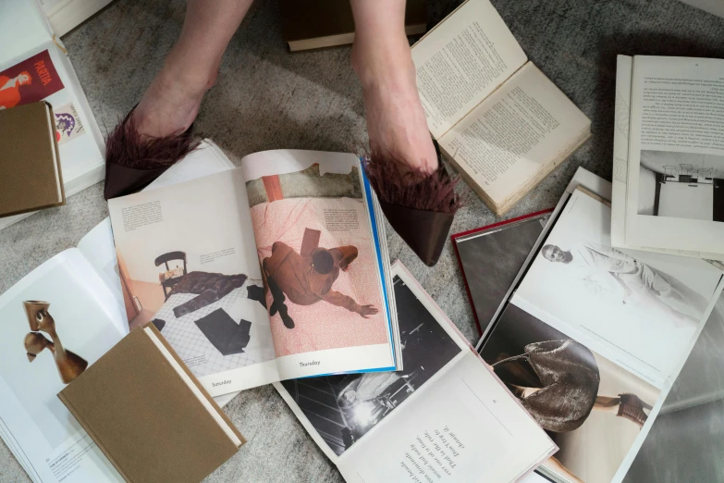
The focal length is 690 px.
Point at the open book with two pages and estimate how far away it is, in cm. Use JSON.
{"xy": [263, 269], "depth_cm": 92.9}
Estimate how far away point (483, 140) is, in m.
0.963
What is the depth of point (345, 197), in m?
0.960
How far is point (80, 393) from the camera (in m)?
0.887
